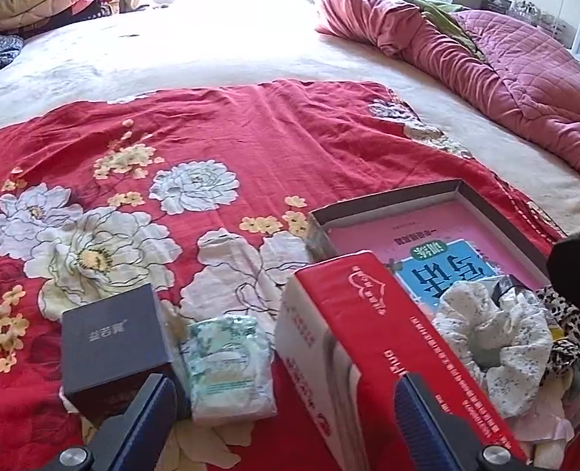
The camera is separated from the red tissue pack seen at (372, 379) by eighteen centimetres.
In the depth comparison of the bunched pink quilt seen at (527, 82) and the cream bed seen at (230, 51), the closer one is the bunched pink quilt.
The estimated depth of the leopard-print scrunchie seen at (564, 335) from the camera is twenty-five centimetres.
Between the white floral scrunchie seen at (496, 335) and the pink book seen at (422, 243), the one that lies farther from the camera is the pink book.
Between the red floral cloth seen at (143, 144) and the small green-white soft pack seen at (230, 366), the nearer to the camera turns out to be the small green-white soft pack.
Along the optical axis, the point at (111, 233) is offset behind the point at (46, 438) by sixteen centimetres.
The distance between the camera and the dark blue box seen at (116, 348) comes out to twenty-one centimetres.
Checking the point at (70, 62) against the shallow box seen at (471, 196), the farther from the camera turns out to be the point at (70, 62).
